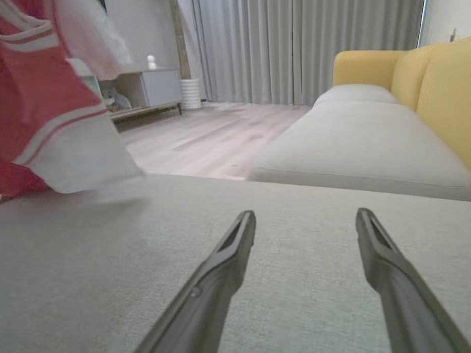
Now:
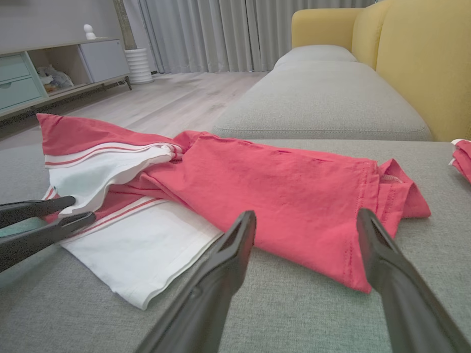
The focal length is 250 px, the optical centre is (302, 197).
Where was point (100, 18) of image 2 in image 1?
[162, 49]
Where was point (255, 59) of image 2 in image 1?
[296, 93]
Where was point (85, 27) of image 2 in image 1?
[149, 57]
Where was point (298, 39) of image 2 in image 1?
[339, 77]
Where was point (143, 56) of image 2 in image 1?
[195, 85]
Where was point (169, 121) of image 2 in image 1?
[211, 147]
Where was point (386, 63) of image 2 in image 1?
[428, 107]
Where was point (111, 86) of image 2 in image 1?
[163, 110]
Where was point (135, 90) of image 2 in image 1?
[184, 115]
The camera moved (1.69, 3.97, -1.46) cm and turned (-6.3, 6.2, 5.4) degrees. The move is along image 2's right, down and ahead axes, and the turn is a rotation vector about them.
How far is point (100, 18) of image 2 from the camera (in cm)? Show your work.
Match in image 1: (162, 49)
Lens distortion: too large to triangulate
Estimated depth ≈ 249.2 cm
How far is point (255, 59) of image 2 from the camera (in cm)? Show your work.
Match in image 1: (296, 93)
Lens distortion: small
With the camera's turn undone = (296, 93) rotated by (6.3, -6.2, -5.4) degrees = (256, 60)
Disparity in x = 256 − 255 = 1 px, too small to triangulate
Estimated depth ≈ 328.9 cm
